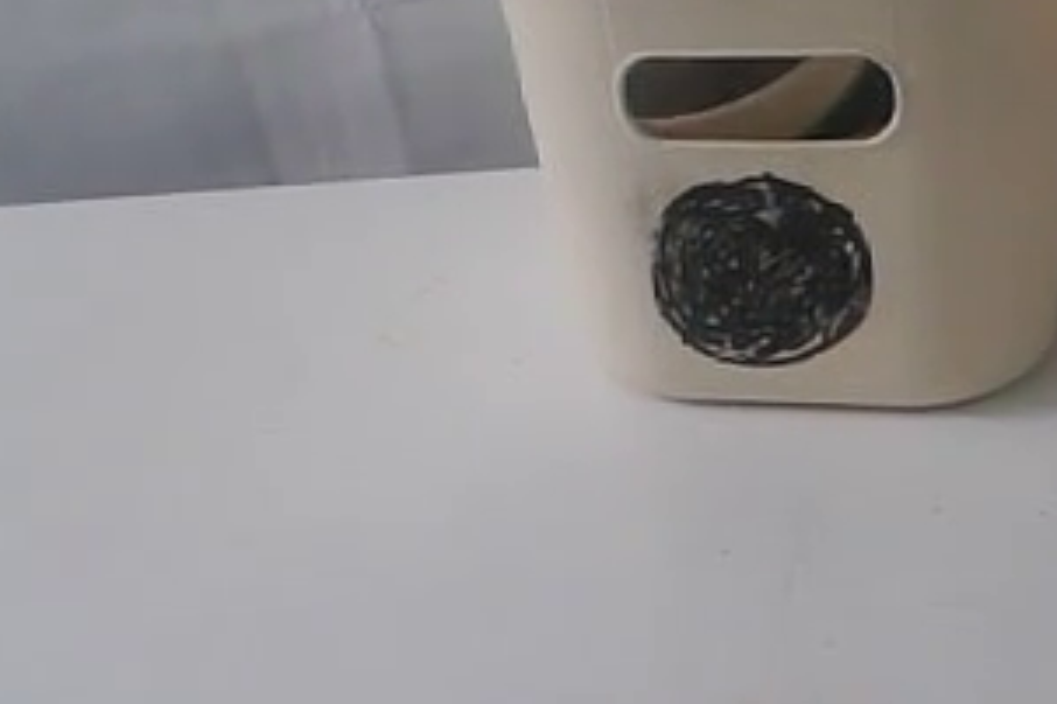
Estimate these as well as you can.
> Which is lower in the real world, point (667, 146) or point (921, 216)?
Point (921, 216) is lower.
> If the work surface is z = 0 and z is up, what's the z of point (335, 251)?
It's 0 cm up.
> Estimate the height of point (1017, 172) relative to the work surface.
It's 8 cm up.
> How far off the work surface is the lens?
It's 27 cm up.
